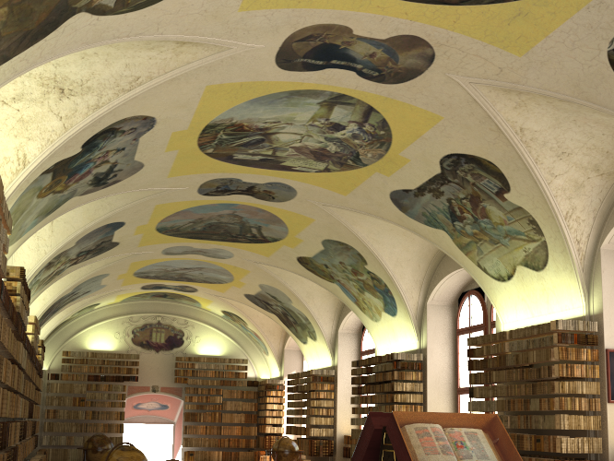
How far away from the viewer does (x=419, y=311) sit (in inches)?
909

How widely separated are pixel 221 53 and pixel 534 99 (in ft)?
16.5

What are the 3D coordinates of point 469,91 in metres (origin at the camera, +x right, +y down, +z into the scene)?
(2.65, -2.25, 13.49)

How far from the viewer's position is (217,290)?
1346 inches

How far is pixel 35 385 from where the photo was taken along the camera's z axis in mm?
28520

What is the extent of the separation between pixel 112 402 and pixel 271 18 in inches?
1106

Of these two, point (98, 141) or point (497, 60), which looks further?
point (98, 141)

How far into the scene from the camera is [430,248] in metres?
22.0

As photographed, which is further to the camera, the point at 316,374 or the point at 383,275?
the point at 316,374

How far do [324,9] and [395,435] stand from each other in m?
6.04

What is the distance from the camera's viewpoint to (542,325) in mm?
15659

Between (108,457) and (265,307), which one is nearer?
(108,457)

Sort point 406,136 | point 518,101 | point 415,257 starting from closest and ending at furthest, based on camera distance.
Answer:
point 518,101 → point 406,136 → point 415,257

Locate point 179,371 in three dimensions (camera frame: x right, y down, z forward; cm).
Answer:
(-588, 647, 3730)

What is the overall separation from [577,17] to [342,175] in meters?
8.08

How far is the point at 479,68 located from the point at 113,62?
5.51 metres

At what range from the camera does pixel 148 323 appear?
38229mm

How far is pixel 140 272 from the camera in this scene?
30.7 m

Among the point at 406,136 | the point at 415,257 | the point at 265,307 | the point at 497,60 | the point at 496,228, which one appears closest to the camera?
the point at 497,60

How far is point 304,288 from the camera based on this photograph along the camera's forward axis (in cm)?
2922

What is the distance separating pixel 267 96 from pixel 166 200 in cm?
688

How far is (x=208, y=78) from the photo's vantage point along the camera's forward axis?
13161 millimetres

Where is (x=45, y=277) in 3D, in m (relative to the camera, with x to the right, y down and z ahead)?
(-7.12, 1.27, 22.23)
